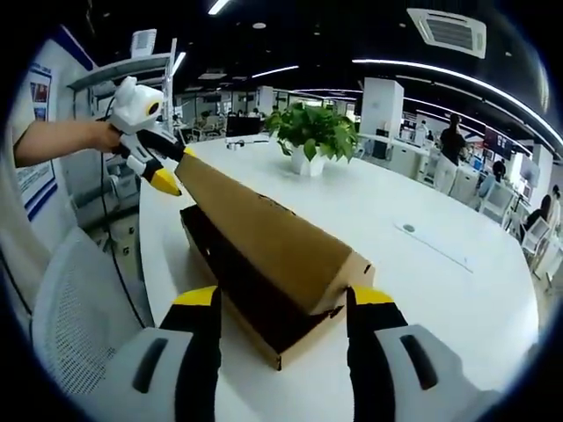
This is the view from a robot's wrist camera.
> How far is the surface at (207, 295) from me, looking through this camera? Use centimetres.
The depth is 9.3 centimetres.
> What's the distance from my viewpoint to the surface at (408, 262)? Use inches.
I'd say 12.7 inches.
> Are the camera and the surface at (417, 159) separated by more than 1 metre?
yes
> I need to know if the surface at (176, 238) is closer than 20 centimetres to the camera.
no
